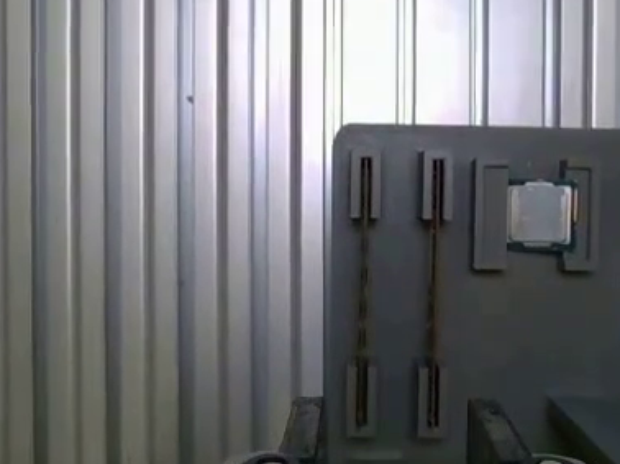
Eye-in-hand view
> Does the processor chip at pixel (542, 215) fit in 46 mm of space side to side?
yes
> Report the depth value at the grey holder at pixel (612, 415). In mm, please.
319 mm or so.
